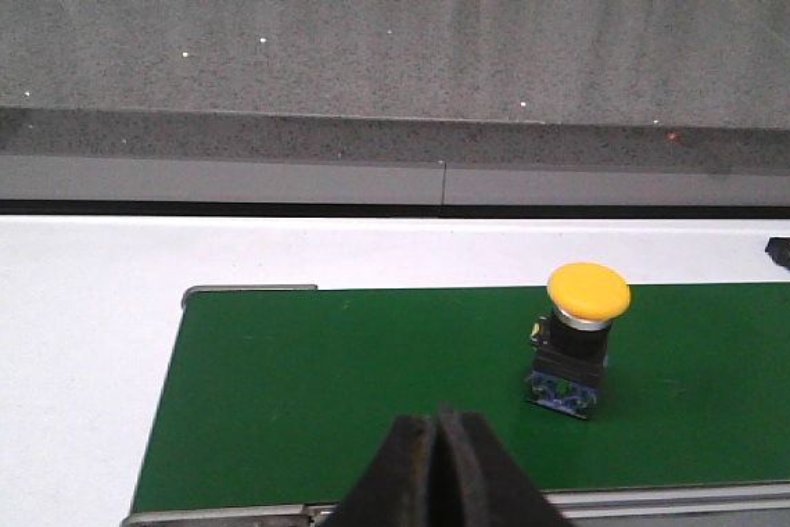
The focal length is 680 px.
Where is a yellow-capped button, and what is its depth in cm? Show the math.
Pixel: (592, 291)
Edges: (547, 284), (630, 298)
Apparent size = √((630 - 547)² + (298 - 284)²) = 84 px
Physical size ≈ 3.8 cm
Depth = focal length · physical size / apparent size = 680 · 3.8 / 84 = 30.8 cm
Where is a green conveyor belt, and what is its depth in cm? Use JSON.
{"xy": [740, 382], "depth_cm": 38.1}
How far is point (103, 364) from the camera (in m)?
0.45
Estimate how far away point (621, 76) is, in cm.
63.5
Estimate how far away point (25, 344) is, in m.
0.46
